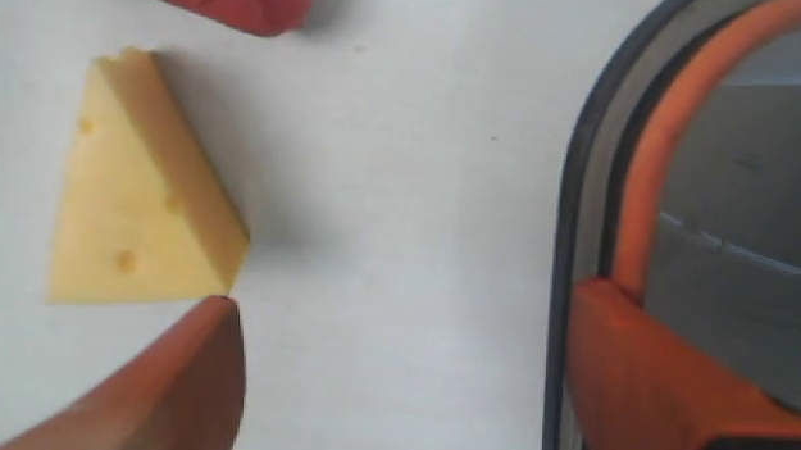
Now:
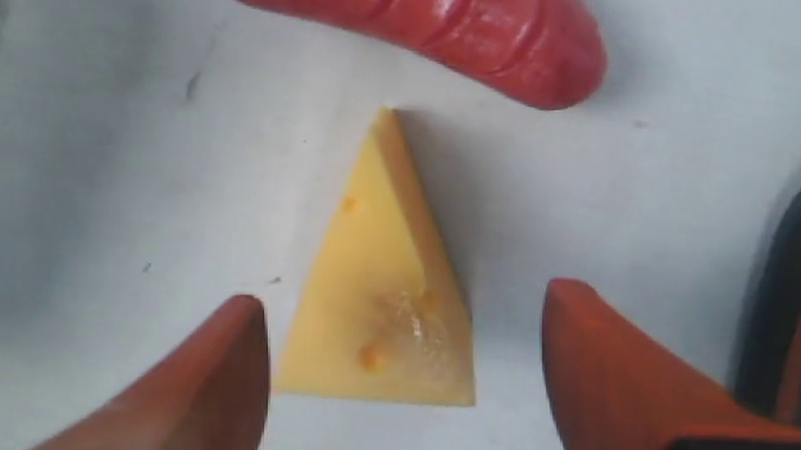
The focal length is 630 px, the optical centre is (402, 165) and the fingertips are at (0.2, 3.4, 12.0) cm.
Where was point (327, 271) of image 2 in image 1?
[75, 188]
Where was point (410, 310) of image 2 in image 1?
[155, 215]
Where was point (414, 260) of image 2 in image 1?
[152, 171]
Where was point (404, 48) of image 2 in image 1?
out of view
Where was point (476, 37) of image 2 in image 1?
out of view
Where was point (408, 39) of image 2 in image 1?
out of view
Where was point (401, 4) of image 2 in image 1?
out of view
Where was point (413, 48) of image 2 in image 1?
out of view
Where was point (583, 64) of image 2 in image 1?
out of view
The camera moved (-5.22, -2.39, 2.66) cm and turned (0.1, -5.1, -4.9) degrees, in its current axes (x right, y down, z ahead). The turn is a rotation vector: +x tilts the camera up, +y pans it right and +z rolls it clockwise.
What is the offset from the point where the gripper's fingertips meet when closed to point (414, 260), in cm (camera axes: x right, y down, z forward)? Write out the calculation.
In image 1: (152, 171)
Lens distortion: small
With the camera's turn undone = (152, 171) rotated by (-0.1, 5.1, 4.9) degrees = (215, 154)
Shift in x = 215 − 414 = -199 px
Pixels from centre = 215 − 402 = -187 px
Depth = (focal length × move right − pixels from centre × move ahead) / shift = (630 × (-5.22) − (-187) × 2.66) / (-199) = (-3288.6 − (-497.42)) / (-199) = -2791.18 / (-199) = 14.0 cm
Right of the camera = (x − centre x) × depth / focal length = (414 − 402) × 14.0 / 630 = 0.3 cm
Down from the camera = (y − centre y) × depth / focal length = (260 − 165) × 14.0 / 630 = 2.1 cm
From the fingertips = (right, down, depth) − fingertips = (0.3, 2.1, 14.0) − (0.2, 3.4, 12.0) = (0.1, -1.3, 2.0) cm
Would closing now pinch that exact spot? no
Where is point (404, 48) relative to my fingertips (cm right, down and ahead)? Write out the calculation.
In image 1: out of view, so can't triangulate
Estimated depth ≈ 14.6 cm
Right of the camera = (x − centre x) × depth / focal length = (404 − 402) × 14.6 / 630 = 0.0 cm
Down from the camera = (y − centre y) × depth / focal length = (48 − 165) × 14.6 / 630 = -2.7 cm
From the fingertips = (right, down, depth) − fingertips = (0.0, -2.7, 14.6) − (0.2, 3.4, 12.0) = (-0.2, -6.1, 2.6) cm
Would closing now pinch that exact spot? no
